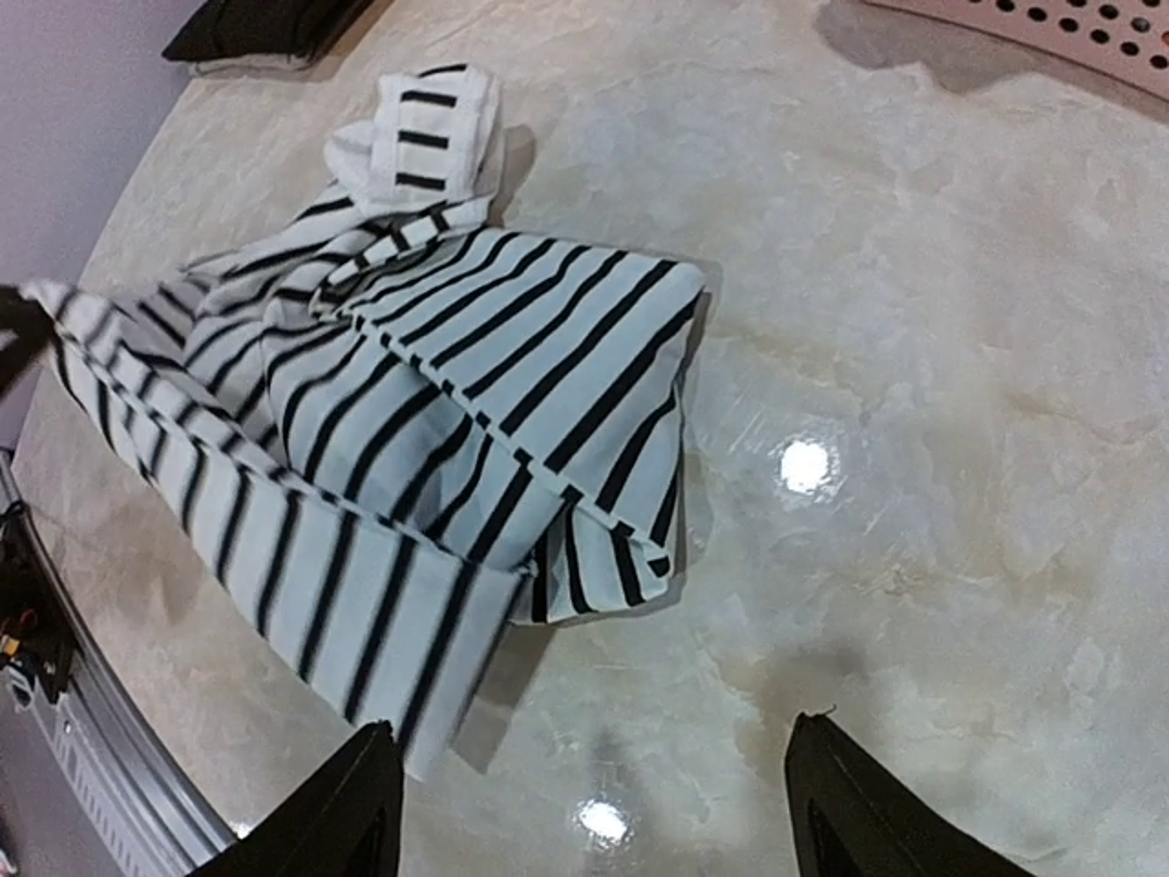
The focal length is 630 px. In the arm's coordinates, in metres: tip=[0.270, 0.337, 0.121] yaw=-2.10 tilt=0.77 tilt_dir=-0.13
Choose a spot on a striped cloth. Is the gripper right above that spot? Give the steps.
Striped cloth: pixel (404, 421)
Spot straight below the gripper: (713, 676)
Error right in the picture ≈ -0.089 m
Error up in the picture ≈ 0.086 m
Picture right, in the arm's axes = (cos(yaw), sin(yaw)) = (cos(-2.10), sin(-2.10)) = (-0.505, -0.863)
Picture up, in the arm's axes = (-sin(yaw), cos(yaw)) = (0.863, -0.505)
Move = error right × picture right + error up × picture up = -0.089 × (-0.505, -0.863) + 0.086 × (0.863, -0.505) = (0.119, 0.033) m
Goal = tip + move = (0.270, 0.337) + (0.119, 0.033) = (0.389, 0.370) m
Length of the move = √(0.119² + 0.033²) = 0.123 m
Lined up (within 0.02 m)? 0.123 ≥ 0.02, so no
